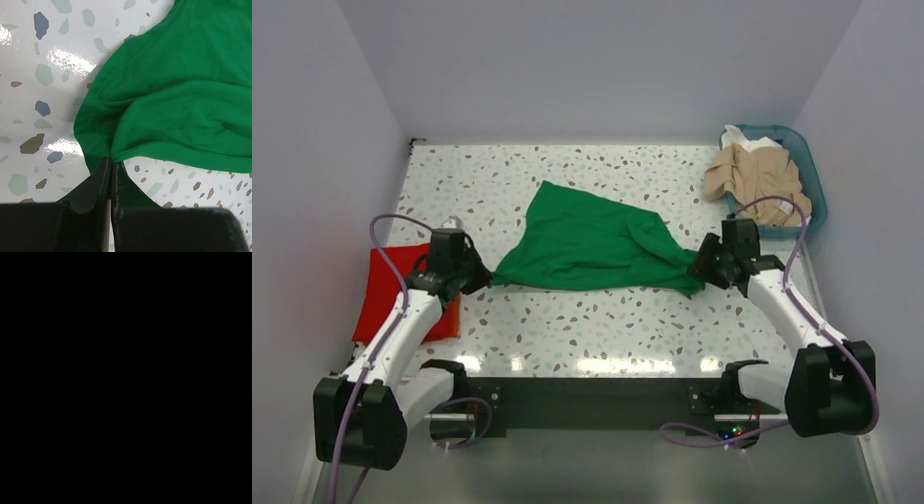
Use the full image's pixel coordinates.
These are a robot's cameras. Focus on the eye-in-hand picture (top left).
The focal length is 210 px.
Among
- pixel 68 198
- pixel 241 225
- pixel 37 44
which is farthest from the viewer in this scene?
pixel 241 225

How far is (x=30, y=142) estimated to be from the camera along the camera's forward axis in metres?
0.195

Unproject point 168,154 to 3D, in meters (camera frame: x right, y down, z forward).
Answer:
(0.054, 0.035, 0.258)

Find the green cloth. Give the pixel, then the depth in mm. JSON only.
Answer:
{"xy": [189, 89], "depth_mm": 248}

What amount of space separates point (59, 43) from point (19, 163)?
12.0 cm

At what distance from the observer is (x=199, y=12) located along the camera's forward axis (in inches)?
9.46

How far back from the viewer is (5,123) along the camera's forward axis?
18.3 centimetres

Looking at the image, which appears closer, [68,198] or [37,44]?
[68,198]

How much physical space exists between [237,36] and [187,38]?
0.088m

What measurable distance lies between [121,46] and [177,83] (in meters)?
0.084

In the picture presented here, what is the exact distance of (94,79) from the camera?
0.658ft

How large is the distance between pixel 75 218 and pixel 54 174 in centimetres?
18.6

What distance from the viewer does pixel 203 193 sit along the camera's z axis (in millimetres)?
327

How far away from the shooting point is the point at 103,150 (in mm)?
204

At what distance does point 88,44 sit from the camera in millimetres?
199

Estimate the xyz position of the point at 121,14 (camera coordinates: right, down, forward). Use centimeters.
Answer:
(-0.5, -11.3, 20.6)

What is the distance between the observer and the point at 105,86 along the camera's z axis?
0.679 feet

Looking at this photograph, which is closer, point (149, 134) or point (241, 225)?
point (149, 134)
